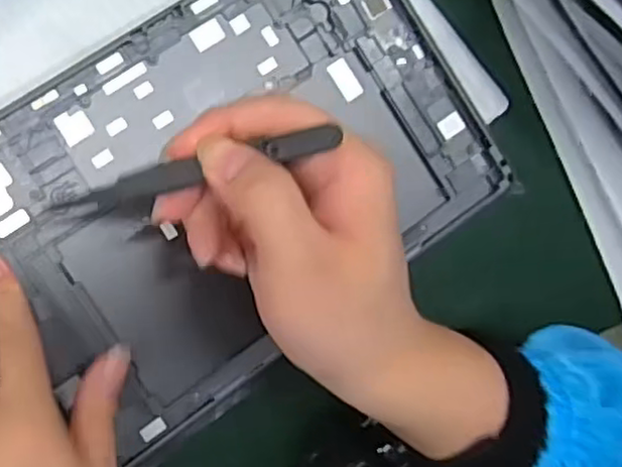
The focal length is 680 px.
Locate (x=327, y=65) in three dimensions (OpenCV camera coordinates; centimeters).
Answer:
(0.7, -8.4, 34.4)

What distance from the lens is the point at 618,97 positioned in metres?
0.377

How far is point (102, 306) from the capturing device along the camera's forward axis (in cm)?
30.2

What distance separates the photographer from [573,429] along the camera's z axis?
301 millimetres

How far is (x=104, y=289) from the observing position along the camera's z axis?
30.3cm

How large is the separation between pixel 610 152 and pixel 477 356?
0.159 m

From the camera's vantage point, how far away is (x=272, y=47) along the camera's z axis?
334 mm

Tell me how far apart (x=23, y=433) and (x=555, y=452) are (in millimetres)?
208

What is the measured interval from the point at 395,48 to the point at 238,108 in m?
0.144

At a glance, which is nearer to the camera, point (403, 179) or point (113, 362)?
point (113, 362)

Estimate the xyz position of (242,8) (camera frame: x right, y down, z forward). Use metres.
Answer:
(-0.034, -0.110, 0.329)

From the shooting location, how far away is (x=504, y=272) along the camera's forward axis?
0.384 m

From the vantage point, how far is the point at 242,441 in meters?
0.337

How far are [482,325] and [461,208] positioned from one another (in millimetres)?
62

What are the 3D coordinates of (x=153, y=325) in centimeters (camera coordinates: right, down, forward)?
(-7.4, 4.3, 31.1)

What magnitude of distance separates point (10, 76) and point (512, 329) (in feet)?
0.924

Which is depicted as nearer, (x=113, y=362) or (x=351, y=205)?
(x=351, y=205)

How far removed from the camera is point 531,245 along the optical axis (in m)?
0.387

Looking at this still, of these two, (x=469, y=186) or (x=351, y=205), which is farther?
(x=469, y=186)

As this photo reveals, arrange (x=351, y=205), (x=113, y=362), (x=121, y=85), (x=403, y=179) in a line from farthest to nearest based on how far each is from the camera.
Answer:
(x=403, y=179), (x=121, y=85), (x=113, y=362), (x=351, y=205)

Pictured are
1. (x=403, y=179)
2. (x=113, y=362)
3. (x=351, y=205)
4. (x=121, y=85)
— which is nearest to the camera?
(x=351, y=205)

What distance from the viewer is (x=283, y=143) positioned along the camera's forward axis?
0.786 ft

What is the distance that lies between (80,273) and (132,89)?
9.0 cm
